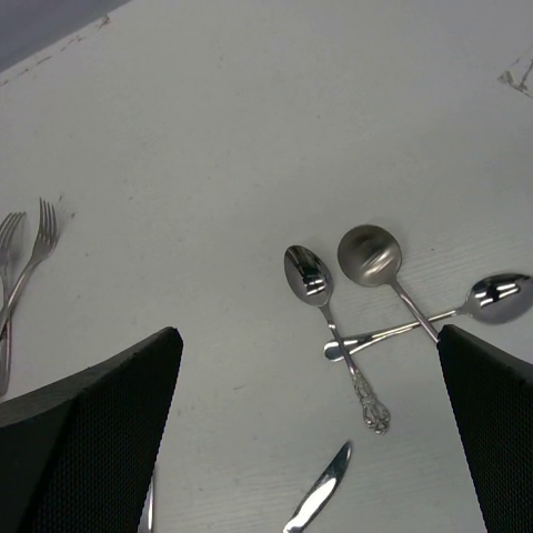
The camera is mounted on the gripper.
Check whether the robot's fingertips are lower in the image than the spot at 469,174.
Yes.
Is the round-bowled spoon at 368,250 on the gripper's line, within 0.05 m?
No.
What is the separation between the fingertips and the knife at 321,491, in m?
The knife at 321,491 is 0.25 m away.
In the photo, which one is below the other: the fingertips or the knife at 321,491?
The knife at 321,491 appears below the fingertips in the photo.
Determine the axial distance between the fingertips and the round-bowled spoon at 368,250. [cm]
15 cm forward.
